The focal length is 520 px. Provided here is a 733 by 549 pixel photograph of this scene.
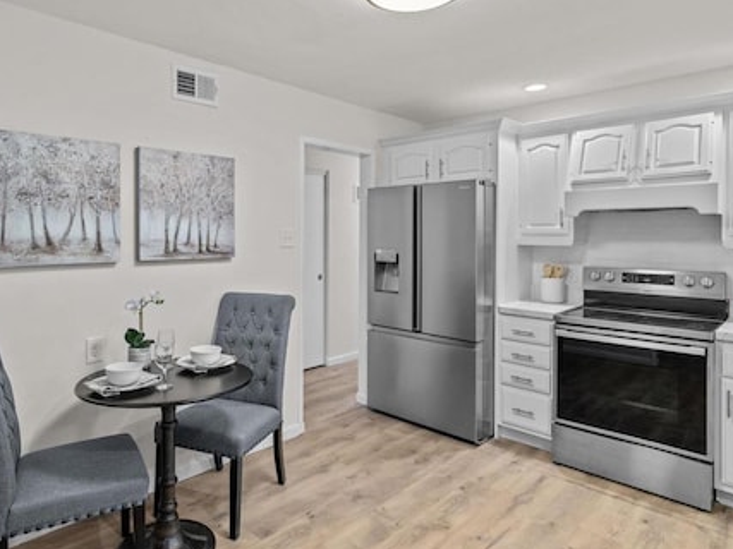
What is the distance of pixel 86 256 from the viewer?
95.7 inches

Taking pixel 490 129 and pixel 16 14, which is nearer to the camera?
pixel 16 14

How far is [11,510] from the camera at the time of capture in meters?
1.75

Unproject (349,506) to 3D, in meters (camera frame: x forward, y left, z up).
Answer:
(2.81, 0.10, -1.22)

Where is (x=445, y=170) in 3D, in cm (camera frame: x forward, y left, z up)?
(394, -58, 80)

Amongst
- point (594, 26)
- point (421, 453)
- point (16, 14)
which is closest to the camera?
point (16, 14)

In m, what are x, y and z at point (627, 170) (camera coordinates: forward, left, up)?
(3.39, -1.63, 0.67)

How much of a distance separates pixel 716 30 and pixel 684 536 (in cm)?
249

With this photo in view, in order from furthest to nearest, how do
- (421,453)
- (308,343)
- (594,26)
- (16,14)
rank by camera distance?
1. (308,343)
2. (421,453)
3. (594,26)
4. (16,14)

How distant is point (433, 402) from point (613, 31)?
8.49 feet

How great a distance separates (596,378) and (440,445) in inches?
43.4

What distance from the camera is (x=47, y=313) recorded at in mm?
2330

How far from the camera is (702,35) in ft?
9.08

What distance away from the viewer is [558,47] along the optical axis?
9.45 feet

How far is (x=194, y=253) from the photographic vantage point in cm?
294

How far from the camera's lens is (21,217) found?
7.15 feet

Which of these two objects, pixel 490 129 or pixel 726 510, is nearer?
pixel 726 510

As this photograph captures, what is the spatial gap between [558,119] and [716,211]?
1.12 meters

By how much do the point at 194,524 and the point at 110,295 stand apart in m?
1.20

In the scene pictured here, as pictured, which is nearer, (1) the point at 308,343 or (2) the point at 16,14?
(2) the point at 16,14

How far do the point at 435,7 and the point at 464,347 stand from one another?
230 cm

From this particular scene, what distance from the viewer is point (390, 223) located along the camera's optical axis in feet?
13.2

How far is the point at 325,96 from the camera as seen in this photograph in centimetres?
375
